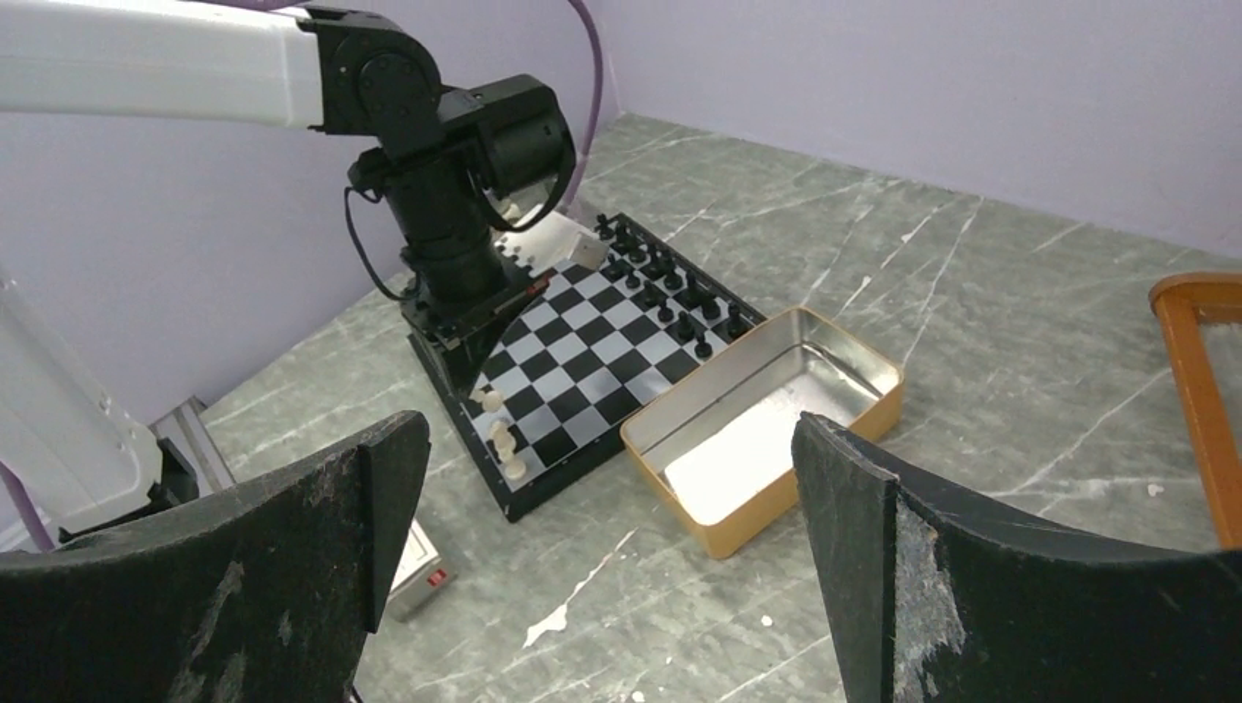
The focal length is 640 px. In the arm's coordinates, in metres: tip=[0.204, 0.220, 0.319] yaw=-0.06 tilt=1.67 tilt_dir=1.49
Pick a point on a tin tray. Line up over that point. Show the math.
Tin tray: at (709, 438)
Where the gripper would land: below the image
Offset right in the image ≈ -0.001 m
Offset up in the image ≈ 0.224 m
Image right, in the arm's axes = (cos(yaw), sin(yaw)) = (cos(-0.06), sin(-0.06)) = (0.998, -0.060)
Image up, in the arm's axes = (-sin(yaw), cos(yaw)) = (0.060, 0.998)
Move = offset right × image right + offset up × image up = -0.001 × (0.998, -0.060) + 0.224 × (0.060, 0.998) = (0.012, 0.224) m
Target = tip + move = (0.204, 0.220) + (0.012, 0.224) = (0.216, 0.444) m
Length of the move = √(0.012² + 0.224²) = 0.224 m
Lined up to begin with (within 0.02 m)? 0.224 ≥ 0.02, so no
